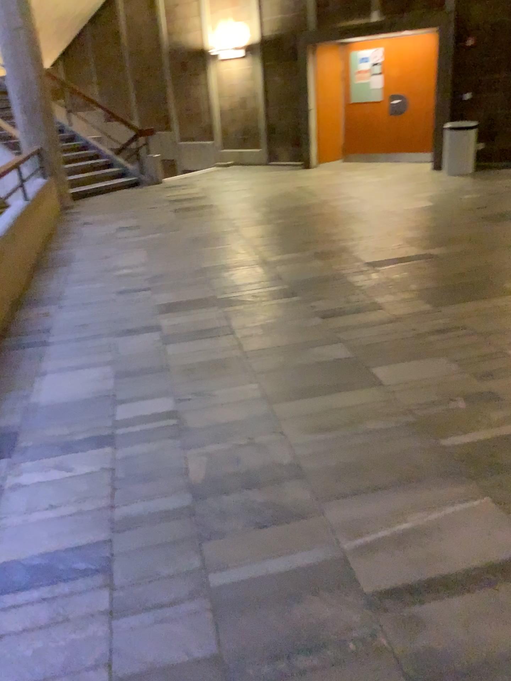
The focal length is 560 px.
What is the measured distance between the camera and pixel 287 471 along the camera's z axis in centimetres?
228

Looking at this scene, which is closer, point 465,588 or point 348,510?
point 465,588

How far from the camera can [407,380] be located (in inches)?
113

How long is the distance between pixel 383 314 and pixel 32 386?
2197 millimetres

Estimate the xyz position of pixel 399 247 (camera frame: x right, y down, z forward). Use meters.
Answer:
(1.26, -0.74, 4.88)

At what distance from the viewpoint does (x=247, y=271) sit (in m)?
4.75

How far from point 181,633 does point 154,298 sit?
302 cm

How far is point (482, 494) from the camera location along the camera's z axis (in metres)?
2.05

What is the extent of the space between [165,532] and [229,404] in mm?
880

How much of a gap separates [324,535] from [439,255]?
3.27m

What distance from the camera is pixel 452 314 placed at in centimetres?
358

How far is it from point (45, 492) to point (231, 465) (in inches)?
29.9

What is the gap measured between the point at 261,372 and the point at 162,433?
71 centimetres

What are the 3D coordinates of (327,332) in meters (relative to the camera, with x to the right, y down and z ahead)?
(0.45, 0.00, 3.49)

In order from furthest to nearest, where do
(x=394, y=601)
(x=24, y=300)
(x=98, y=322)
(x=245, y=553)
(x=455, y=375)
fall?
(x=24, y=300) → (x=98, y=322) → (x=455, y=375) → (x=245, y=553) → (x=394, y=601)

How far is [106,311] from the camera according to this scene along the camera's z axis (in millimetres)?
4176

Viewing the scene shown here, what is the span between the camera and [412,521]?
77.2 inches

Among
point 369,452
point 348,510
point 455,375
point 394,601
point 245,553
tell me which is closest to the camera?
point 394,601

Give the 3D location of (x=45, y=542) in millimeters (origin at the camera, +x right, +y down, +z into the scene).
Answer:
(-746, 748, 2008)

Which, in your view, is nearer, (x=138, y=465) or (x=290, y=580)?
(x=290, y=580)

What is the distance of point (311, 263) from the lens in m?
4.75

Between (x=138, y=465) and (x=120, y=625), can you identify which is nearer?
(x=120, y=625)

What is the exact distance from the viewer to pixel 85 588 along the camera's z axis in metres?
1.81
